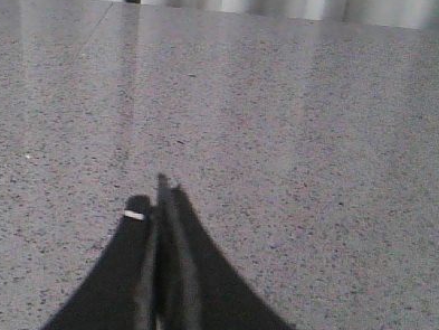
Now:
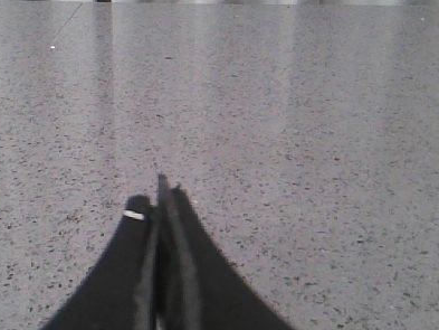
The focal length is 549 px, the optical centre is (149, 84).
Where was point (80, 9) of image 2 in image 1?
[111, 10]
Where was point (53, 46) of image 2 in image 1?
[83, 53]
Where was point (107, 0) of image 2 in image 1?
[137, 1]
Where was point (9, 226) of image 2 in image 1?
[42, 250]
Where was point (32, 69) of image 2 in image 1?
[64, 79]
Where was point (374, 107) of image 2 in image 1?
[383, 149]
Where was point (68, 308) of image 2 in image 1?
on the gripper
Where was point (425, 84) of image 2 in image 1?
[434, 126]
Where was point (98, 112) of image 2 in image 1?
[124, 133]
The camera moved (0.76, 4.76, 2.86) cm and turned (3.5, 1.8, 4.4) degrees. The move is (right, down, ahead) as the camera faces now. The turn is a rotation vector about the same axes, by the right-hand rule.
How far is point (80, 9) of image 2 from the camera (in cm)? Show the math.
Match in image 1: (111, 10)
Lens distortion: small
With the camera's turn undone = (111, 10) rotated by (-3.5, -1.8, -4.4) degrees = (90, 47)
Disparity in y = 47 - 9 = 38 px
Pixels from centre = 47 - 84 = -37 px
Depth = (focal length × move down - pixels from centre × move ahead) / disparity = (549 × 4.76 - (-37) × 2.86) / 38 = (2613.24 - (-105.82)) / 38 = 2719.06 / 38 = 71.6 cm
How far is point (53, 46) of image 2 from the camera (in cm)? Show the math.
Match in image 1: (83, 53)
Lens distortion: small
With the camera's turn undone = (83, 53) rotated by (-3.5, -1.8, -4.4) degrees = (65, 92)
Disparity in y = 92 - 46 = 46 px
Pixels from centre = 92 - 84 = 8 px
Depth = (focal length × move down - pixels from centre × move ahead) / disparity = (549 × 4.76 - 8 × 2.86) / 46 = (2613.24 - 22.88) / 46 = 2590.36 / 46 = 56.3 cm
